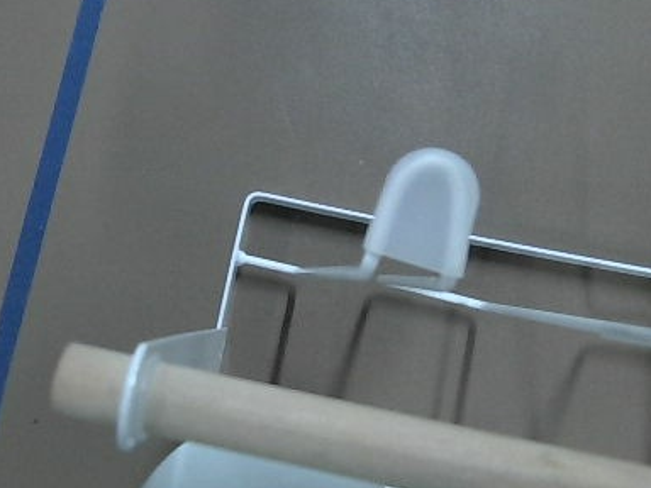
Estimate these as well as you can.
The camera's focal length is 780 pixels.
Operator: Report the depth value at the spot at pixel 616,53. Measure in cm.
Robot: About 33.0 cm.
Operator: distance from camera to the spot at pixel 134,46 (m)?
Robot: 0.325 m.
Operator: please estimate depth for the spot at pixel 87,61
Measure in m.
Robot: About 0.324 m.
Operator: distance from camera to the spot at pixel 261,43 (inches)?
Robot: Approximately 12.9 in.
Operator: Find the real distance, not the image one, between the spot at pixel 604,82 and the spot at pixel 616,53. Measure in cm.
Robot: approx 1.3 cm
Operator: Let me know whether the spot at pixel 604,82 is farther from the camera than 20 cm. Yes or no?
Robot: Yes
